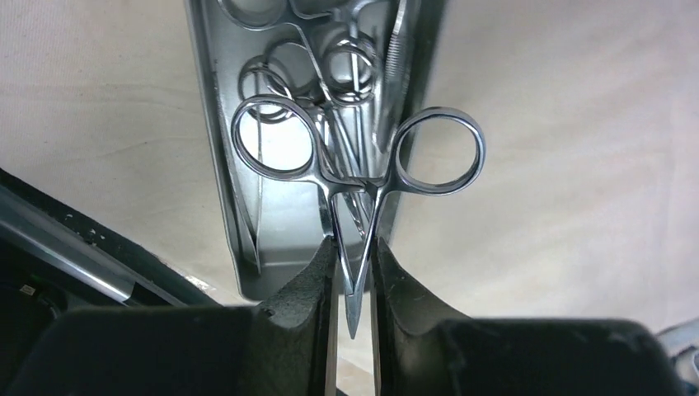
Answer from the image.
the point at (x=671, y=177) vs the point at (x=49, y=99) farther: the point at (x=671, y=177)
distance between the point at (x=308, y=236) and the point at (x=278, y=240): 1.9 centimeters
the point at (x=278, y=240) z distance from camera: 22.6 centimeters
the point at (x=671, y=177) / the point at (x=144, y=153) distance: 33.3 centimeters
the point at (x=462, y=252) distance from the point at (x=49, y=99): 25.1 centimeters
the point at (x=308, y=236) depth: 22.8 centimeters
